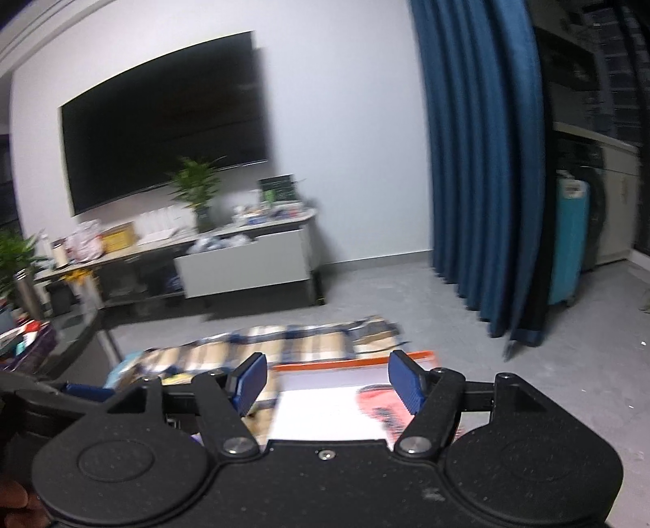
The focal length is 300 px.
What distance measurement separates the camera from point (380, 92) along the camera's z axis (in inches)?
51.87

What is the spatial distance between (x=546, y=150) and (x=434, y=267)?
961 millimetres

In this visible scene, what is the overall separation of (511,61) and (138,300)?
71.44 inches

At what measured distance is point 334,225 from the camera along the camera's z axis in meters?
1.58

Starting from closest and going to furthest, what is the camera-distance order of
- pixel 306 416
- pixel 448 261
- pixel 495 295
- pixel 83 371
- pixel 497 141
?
pixel 306 416
pixel 83 371
pixel 497 141
pixel 495 295
pixel 448 261

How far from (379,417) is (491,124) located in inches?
37.21

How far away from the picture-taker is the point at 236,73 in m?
1.19

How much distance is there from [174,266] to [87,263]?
51.5 centimetres

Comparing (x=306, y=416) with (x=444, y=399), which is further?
(x=306, y=416)

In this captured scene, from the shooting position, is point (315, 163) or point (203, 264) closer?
point (203, 264)

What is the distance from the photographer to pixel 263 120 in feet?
4.28

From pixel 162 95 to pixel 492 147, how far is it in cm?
152.6

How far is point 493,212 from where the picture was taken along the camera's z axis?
0.90m

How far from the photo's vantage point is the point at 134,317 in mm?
1465

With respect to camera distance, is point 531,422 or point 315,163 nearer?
point 531,422

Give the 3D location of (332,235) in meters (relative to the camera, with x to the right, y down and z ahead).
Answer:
(0.030, -0.259, 1.607)

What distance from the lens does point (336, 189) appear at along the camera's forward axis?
4.943 feet

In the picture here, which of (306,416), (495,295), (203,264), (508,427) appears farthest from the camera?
(203,264)

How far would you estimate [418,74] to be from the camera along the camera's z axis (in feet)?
4.19

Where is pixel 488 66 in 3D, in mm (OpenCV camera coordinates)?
(516, -694, 682)

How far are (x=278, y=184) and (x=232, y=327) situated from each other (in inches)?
27.75

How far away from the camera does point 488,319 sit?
1069 mm

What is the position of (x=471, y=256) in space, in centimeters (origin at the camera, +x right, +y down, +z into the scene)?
(57.9, -10.9, 111.7)
